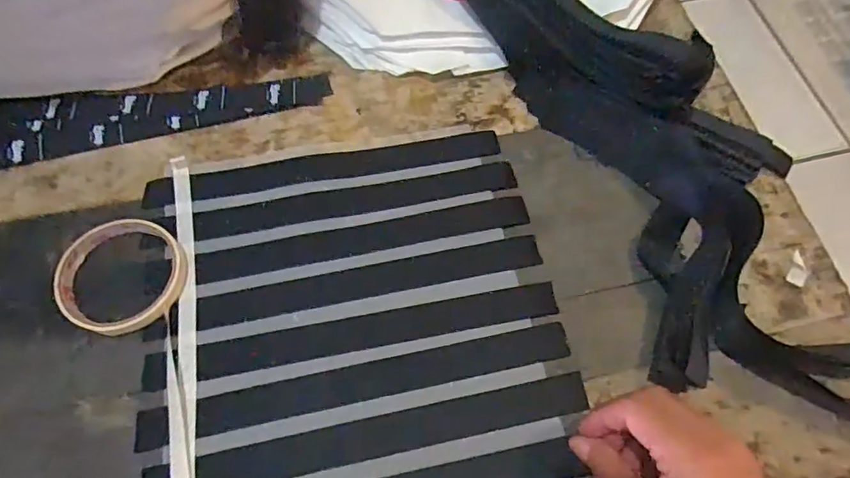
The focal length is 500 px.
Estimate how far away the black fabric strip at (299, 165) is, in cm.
41.8
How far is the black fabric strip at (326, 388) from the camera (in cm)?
34.5
